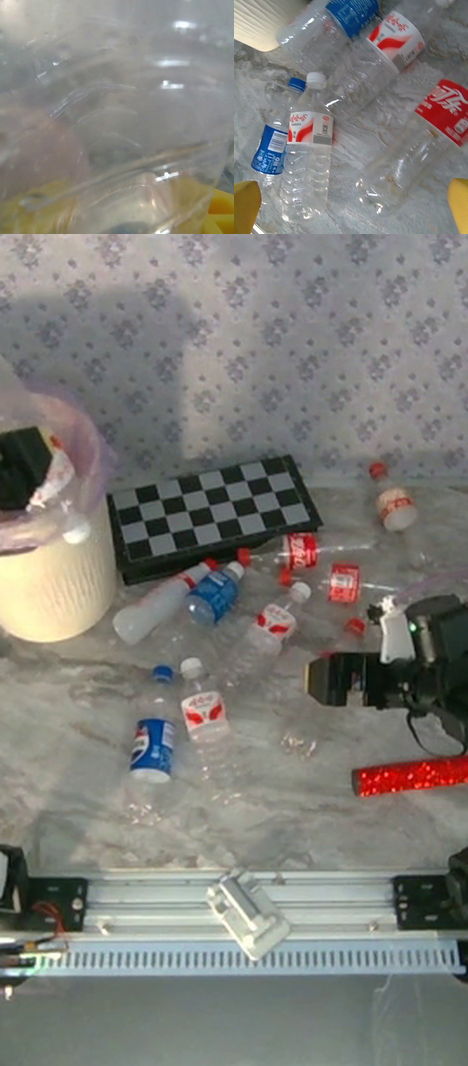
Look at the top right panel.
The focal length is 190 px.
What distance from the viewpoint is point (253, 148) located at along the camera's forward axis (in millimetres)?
431

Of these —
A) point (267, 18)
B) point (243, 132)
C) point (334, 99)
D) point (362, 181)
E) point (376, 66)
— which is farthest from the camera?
point (243, 132)

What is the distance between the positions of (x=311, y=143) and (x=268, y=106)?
217 mm

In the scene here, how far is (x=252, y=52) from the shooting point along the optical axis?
20.70 inches

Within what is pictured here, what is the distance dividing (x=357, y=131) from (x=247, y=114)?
0.319 meters

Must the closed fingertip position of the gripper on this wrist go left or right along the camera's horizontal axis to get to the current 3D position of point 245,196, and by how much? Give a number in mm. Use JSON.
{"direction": "left", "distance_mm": 48}

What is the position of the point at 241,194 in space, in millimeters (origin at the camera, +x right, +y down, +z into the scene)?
(-46, 33, 80)

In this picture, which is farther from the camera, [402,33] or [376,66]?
[376,66]

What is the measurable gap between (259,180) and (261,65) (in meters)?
0.281

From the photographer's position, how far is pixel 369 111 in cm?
29.7

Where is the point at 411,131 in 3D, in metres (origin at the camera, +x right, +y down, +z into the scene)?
(0.082, 0.020, 0.257)

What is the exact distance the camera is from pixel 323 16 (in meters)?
0.332

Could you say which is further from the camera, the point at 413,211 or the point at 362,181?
the point at 362,181

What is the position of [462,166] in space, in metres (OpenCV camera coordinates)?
(0.130, 0.058, 0.218)

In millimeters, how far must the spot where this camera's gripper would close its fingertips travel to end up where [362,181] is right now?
195

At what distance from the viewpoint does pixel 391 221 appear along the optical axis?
0.805ft

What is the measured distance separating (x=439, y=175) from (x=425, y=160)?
0.024m

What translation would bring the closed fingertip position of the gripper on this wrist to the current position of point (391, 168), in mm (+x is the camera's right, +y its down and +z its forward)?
(54, 34, 167)

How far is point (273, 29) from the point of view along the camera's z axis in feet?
1.383

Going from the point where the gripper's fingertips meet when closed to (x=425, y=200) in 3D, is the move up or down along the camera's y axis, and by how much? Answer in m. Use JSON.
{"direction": "down", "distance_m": 0.066}

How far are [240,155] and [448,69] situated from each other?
18.48 inches

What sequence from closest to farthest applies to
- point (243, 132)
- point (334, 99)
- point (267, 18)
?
point (334, 99) → point (267, 18) → point (243, 132)

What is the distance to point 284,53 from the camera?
0.446 metres

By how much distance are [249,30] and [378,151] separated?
0.369 metres

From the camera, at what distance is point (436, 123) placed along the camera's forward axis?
18.6 cm

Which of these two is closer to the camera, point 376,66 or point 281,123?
point 376,66

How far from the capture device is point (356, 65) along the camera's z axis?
28.7 cm
